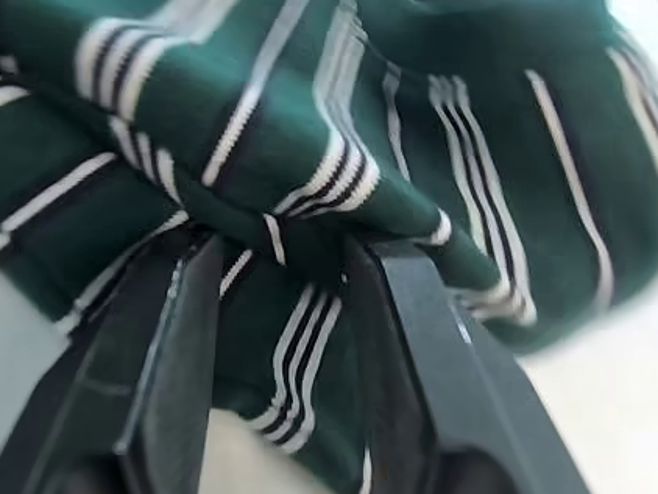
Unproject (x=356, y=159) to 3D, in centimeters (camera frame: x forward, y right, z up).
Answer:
(8.4, 0.5, 1.5)

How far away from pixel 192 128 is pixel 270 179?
0.052 ft

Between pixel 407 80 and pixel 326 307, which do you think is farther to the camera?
pixel 407 80

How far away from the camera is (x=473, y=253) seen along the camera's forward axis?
0.11 metres

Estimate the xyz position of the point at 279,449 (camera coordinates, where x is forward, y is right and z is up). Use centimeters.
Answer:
(10.0, -1.0, -4.2)

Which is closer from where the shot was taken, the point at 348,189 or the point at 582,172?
the point at 348,189

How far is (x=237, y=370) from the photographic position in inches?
3.80

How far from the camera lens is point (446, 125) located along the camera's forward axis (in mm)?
147

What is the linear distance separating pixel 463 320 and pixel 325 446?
0.05 meters

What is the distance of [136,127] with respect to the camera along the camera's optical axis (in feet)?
0.26

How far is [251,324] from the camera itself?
0.10 m

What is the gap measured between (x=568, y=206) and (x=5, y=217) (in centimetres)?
13.5

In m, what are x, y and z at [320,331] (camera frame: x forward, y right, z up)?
(0.103, -0.002, -0.018)

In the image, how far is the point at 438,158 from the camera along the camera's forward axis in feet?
0.46

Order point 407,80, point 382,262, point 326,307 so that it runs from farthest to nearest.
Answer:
point 407,80 > point 326,307 > point 382,262

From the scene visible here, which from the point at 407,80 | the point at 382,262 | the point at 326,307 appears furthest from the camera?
the point at 407,80

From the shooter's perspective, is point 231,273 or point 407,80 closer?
point 231,273

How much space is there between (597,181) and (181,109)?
0.11 m

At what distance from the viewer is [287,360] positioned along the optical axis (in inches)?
3.94

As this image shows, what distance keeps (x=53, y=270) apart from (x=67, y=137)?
2.4cm

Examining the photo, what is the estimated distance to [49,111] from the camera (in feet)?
0.26

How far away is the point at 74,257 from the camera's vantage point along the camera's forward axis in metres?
0.08

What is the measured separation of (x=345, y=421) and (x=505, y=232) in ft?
0.22
